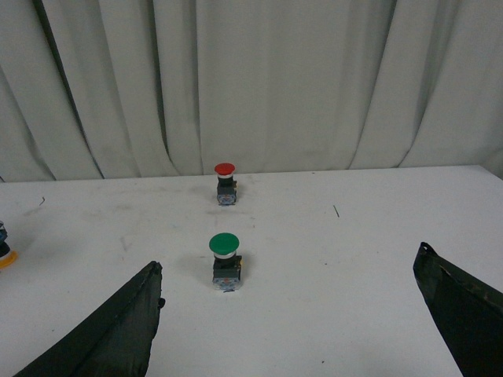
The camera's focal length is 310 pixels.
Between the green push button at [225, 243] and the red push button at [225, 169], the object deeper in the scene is the red push button.
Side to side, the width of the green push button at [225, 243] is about 3.6 centimetres.
